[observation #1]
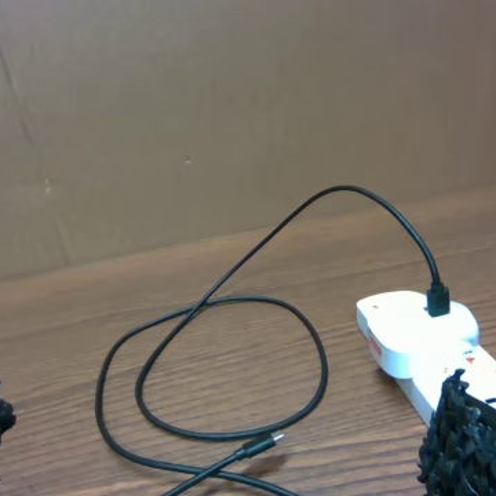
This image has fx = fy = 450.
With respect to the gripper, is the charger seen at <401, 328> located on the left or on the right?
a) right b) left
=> a
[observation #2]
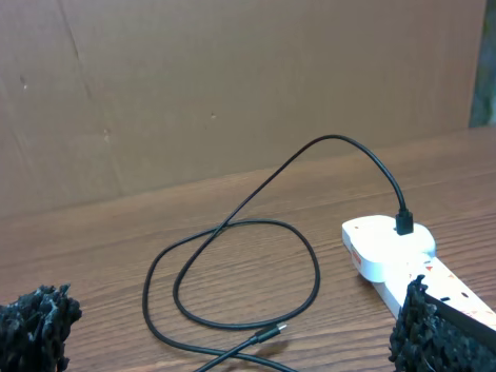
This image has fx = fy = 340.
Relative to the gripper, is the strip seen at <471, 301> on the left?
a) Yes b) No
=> b
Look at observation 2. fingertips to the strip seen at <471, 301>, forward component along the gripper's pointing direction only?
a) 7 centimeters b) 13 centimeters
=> b
